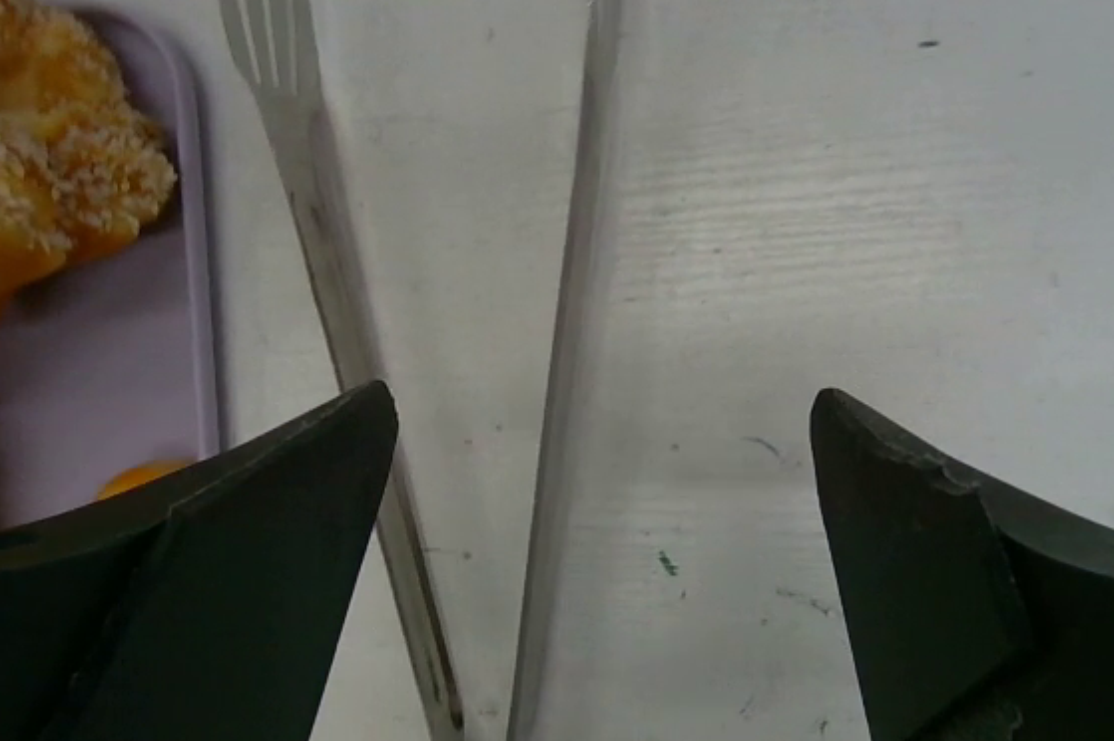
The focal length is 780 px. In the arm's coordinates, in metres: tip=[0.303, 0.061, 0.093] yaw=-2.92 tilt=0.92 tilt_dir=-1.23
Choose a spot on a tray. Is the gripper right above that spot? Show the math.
Tray: pixel (102, 349)
Spot straight below the gripper: (654, 383)
Offset right in the image ≈ -0.183 m
Offset up in the image ≈ 0.007 m
Image right, in the arm's axes = (cos(yaw), sin(yaw)) = (cos(-2.92), sin(-2.92)) = (-0.976, -0.220)
Image up, in the arm's axes = (-sin(yaw), cos(yaw)) = (0.220, -0.976)
Move = offset right * image right + offset up * image up = -0.183 * (-0.976, -0.220) + 0.007 * (0.220, -0.976) = (0.180, 0.033) m
New position = tip + move = (0.303, 0.061) + (0.180, 0.033) = (0.483, 0.094) m
Length of the move = sqrt(0.180^2 + 0.033^2) = 0.183 m
Lined up (within 0.02 m)? 0.183 >= 0.02, so no
